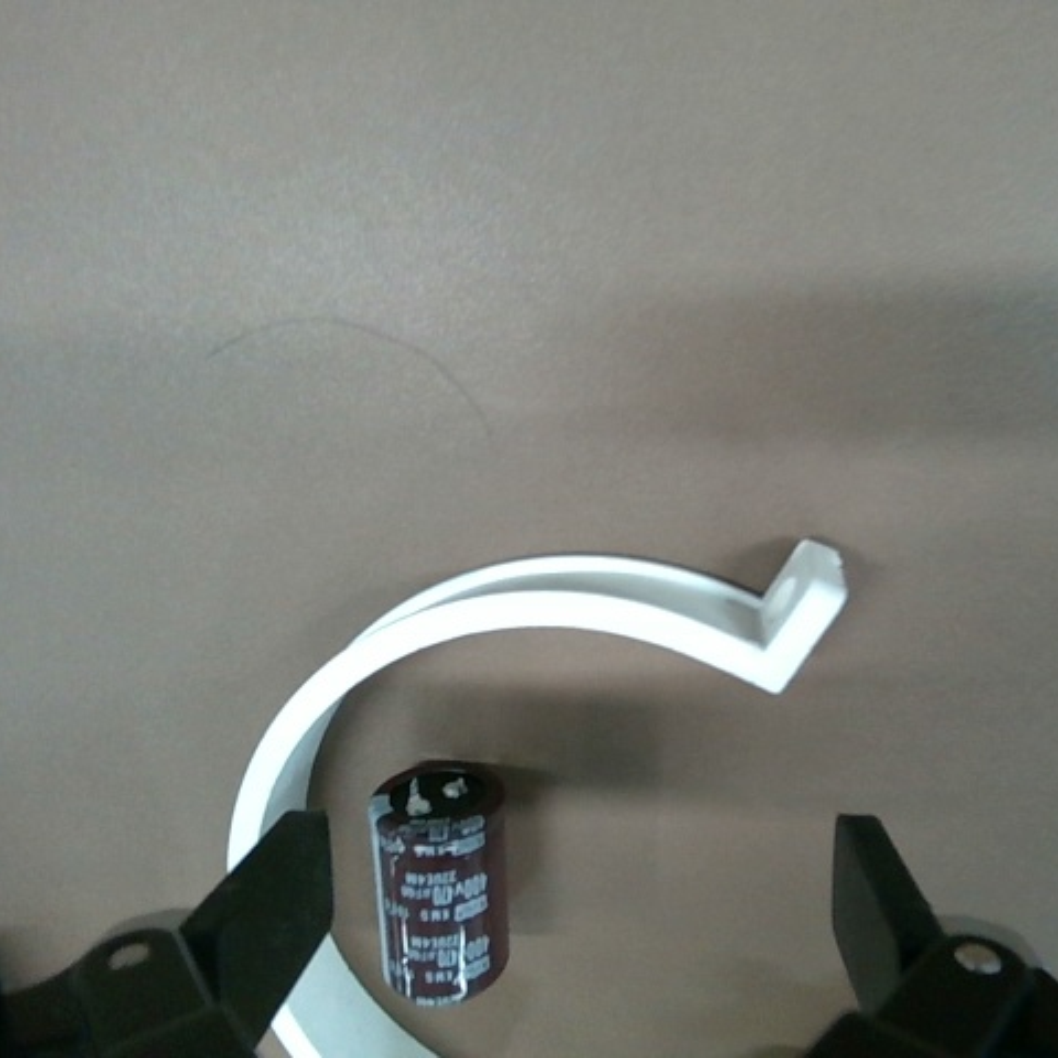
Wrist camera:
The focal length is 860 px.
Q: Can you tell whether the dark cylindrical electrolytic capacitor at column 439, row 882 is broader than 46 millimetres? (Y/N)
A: N
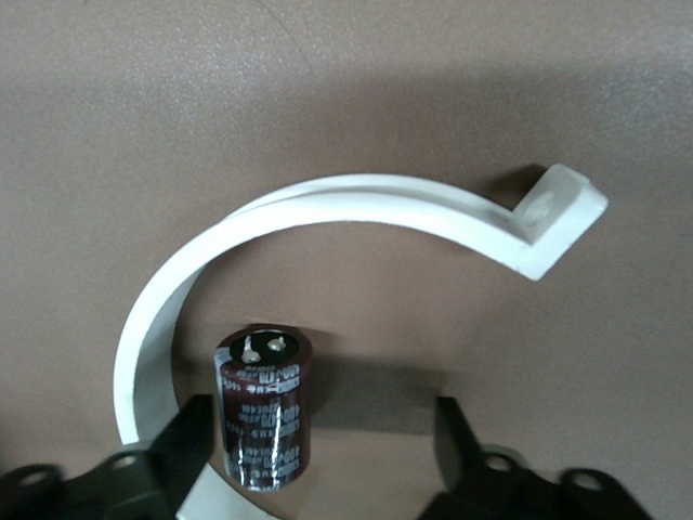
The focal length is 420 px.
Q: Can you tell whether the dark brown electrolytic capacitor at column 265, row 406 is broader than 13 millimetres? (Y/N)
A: Y
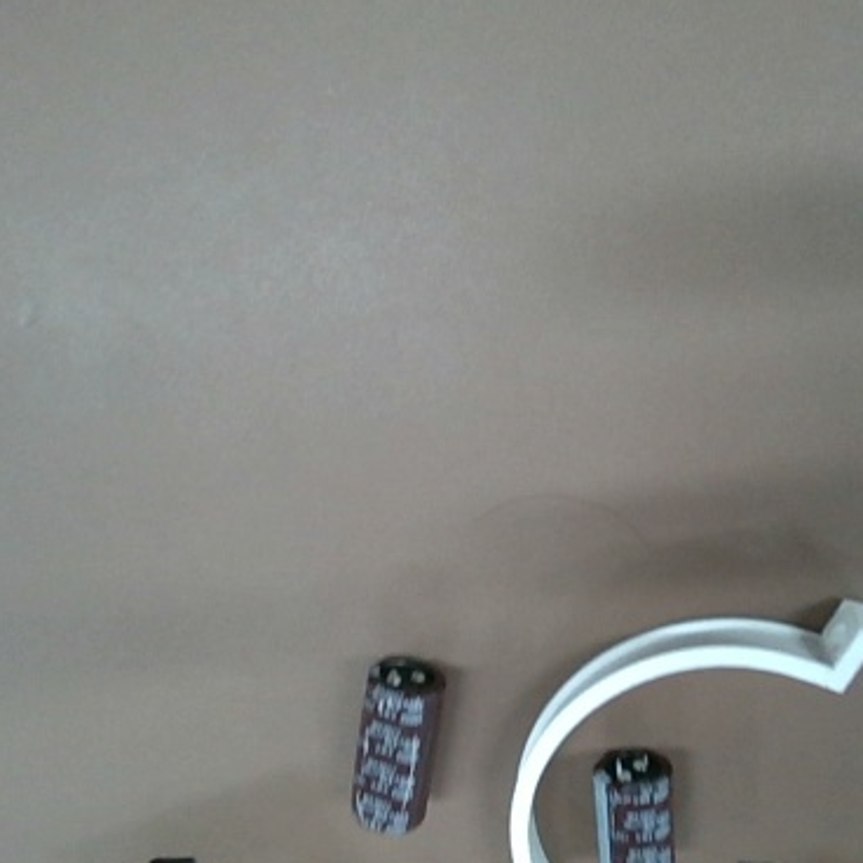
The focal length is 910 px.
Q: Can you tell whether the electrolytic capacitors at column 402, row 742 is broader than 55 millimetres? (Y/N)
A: N
